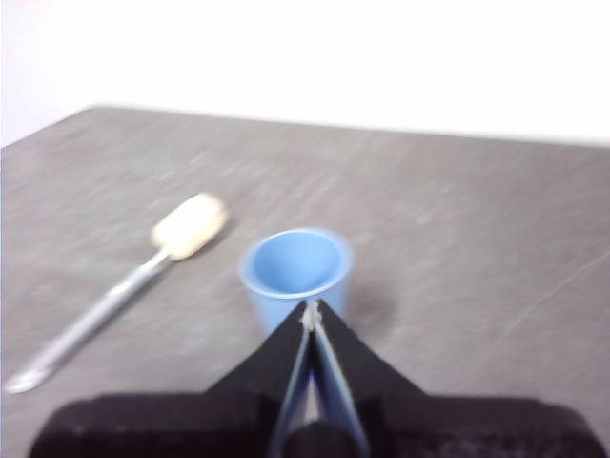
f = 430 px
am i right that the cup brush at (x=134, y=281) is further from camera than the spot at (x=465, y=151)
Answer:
No
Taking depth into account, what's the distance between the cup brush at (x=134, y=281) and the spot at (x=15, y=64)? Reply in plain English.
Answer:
Between the cup brush at (x=134, y=281) and the spot at (x=15, y=64), the distance is 85.2cm.
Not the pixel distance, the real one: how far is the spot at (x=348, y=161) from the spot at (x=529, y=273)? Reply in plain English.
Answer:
Taking depth into account, the spot at (x=348, y=161) and the spot at (x=529, y=273) are 32.8cm apart.
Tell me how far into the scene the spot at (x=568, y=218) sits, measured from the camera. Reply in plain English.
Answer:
The range from the camera to the spot at (x=568, y=218) is 51.8cm.
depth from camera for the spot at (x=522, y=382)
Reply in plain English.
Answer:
The spot at (x=522, y=382) is at a depth of 35.1cm.
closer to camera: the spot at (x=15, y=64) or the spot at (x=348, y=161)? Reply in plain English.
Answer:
Checking the spot at (x=15, y=64) against the spot at (x=348, y=161), the one with less depth is the spot at (x=348, y=161).
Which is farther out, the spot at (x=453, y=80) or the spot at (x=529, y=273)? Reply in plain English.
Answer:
In this photo, of the spot at (x=453, y=80) and the spot at (x=529, y=273), the more distant one is the spot at (x=453, y=80).
